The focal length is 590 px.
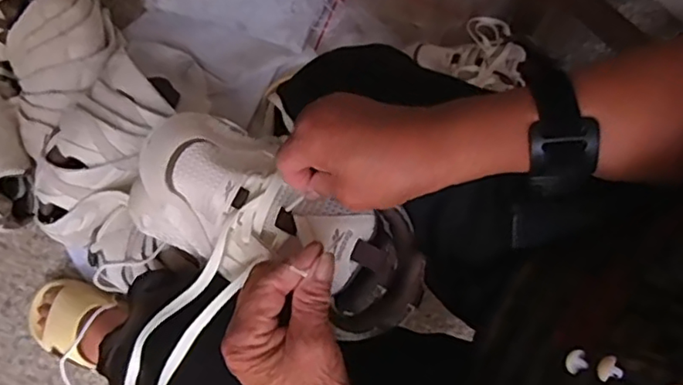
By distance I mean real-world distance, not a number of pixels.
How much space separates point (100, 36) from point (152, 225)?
51.3cm

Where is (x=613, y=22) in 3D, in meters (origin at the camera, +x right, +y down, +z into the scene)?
(0.306, -0.191, 0.663)

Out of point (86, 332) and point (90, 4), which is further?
point (90, 4)

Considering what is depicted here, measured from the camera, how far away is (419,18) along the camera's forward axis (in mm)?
853

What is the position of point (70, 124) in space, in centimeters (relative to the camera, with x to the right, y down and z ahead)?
(-34.1, -8.5, 74.2)

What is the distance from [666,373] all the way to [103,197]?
2.298 feet

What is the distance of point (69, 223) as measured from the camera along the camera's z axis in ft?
2.543

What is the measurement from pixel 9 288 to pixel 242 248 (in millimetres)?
638

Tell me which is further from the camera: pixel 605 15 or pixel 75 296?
pixel 75 296

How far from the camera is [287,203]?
16.17 inches

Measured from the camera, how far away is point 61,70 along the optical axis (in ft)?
2.773

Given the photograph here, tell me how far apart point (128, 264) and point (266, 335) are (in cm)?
47.9

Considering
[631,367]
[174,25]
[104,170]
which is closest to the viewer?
[631,367]

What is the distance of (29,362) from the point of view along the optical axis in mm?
851

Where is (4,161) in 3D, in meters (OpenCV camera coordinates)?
(-0.467, -0.042, 0.817)

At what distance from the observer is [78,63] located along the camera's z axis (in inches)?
33.40

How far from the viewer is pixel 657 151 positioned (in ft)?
0.999

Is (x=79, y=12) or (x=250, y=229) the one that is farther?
(x=79, y=12)

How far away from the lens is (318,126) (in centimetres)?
33.7

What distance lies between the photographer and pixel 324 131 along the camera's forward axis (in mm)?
334

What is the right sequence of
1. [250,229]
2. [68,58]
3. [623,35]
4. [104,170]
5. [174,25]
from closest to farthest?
[250,229]
[623,35]
[104,170]
[68,58]
[174,25]

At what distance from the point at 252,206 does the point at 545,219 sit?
0.646ft

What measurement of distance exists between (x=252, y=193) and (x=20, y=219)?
0.588 meters
